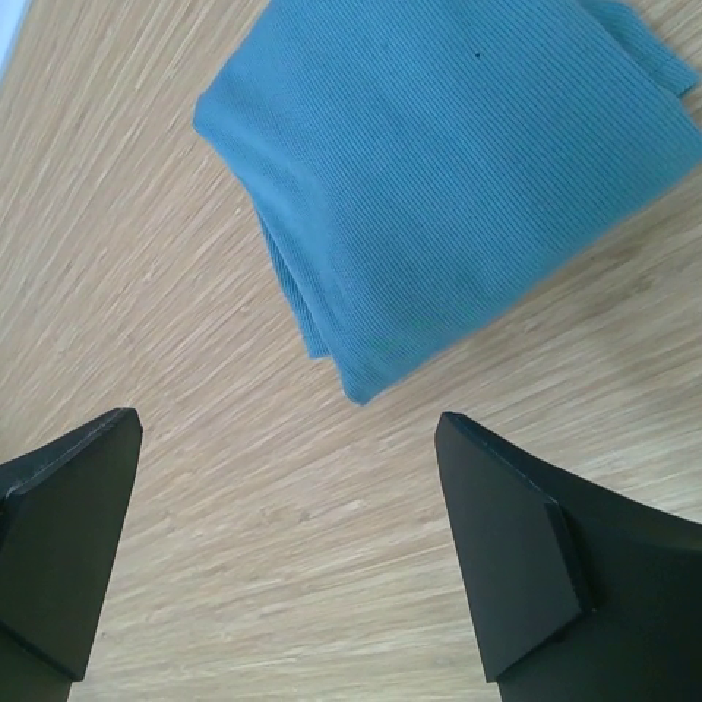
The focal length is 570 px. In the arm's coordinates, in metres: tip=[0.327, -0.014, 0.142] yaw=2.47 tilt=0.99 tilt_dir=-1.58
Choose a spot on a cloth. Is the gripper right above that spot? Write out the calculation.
Cloth: pixel (430, 152)
Where the gripper would land: (495, 360)
Gap right in the picture ~ -0.011 m
Gap up in the picture ~ 0.080 m
Picture right, in the arm's axes = (cos(yaw), sin(yaw)) = (cos(2.47), sin(2.47)) = (-0.783, 0.622)
Picture up, in the arm's axes = (-sin(yaw), cos(yaw)) = (-0.622, -0.783)
Move = gap right * picture right + gap up * picture up = -0.011 * (-0.783, 0.622) + 0.080 * (-0.622, -0.783) = (-0.041, -0.069) m
Target = tip + move = (0.327, -0.014) + (-0.041, -0.069) = (0.286, -0.083) m
Distance to move = sqrt((-0.041)**2 + (-0.069)**2) = 0.080 m
Lined up (within 0.02 m)? 0.080 >= 0.02, so no
